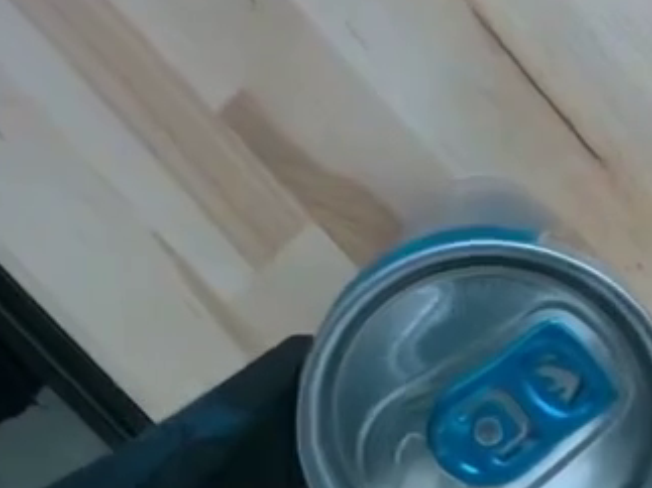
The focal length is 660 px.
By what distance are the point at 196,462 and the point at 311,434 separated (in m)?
0.023

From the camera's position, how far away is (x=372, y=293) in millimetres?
86

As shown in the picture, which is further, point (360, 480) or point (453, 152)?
point (453, 152)

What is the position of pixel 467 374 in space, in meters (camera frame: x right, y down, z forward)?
(0.019, 0.017, 0.084)

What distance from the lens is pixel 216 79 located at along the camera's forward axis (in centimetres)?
22.8

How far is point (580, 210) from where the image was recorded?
20.5 centimetres

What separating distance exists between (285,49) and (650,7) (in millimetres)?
116

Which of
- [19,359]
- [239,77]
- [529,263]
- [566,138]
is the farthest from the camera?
[19,359]

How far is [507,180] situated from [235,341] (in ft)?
0.369

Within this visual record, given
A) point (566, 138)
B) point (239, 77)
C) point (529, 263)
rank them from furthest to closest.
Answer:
point (239, 77) > point (566, 138) > point (529, 263)

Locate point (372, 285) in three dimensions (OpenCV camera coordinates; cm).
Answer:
(0.6, 0.5, 8.5)

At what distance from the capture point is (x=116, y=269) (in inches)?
9.87

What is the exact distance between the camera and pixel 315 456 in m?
0.087

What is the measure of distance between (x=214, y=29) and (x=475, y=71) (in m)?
0.086

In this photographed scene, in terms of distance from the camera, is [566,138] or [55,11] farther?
[55,11]

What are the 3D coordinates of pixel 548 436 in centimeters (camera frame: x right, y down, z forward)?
(2.9, 2.5, 8.1)

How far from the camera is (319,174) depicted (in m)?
0.225

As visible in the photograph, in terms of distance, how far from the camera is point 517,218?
0.210m

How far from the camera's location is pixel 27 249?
0.258 metres

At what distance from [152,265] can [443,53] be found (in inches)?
4.95

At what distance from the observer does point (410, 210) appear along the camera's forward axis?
21.9 centimetres
